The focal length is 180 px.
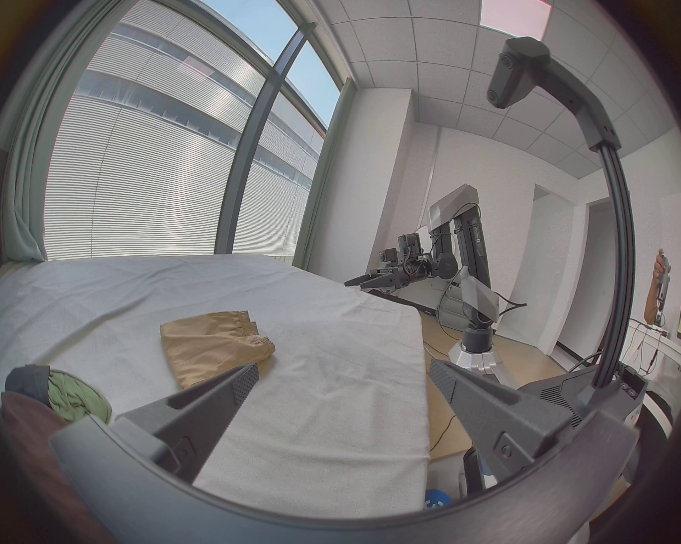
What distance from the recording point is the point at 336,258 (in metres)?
2.207

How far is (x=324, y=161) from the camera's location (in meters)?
1.955

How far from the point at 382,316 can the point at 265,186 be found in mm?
1486

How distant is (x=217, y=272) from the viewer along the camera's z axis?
2.899 feet

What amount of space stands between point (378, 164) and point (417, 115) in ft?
4.773

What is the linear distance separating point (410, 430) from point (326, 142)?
2529 mm

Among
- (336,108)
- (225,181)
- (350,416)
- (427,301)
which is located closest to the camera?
(350,416)

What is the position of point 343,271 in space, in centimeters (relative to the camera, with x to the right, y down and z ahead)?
(4.4, -0.6, 220.4)

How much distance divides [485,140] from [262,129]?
10.413ft

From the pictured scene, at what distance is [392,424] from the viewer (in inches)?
12.13

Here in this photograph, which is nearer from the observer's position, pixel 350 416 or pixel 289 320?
pixel 350 416

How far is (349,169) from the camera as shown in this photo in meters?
2.037

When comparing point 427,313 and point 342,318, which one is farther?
point 427,313

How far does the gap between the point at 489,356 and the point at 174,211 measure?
5.563 feet

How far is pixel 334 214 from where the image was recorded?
2.149 meters

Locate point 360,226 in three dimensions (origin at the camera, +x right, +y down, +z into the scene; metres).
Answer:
(0.237, -0.535, 2.099)

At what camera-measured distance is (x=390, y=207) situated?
2.278m

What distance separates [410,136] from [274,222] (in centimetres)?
240.5

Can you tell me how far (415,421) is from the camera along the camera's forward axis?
321mm

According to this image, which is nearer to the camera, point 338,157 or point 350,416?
point 350,416

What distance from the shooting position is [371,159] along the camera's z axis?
196.6cm

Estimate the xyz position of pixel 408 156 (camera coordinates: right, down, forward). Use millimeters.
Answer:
(1061, -1801, 2449)

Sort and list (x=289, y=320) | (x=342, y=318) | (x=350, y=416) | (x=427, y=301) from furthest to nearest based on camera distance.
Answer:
1. (x=427, y=301)
2. (x=342, y=318)
3. (x=289, y=320)
4. (x=350, y=416)
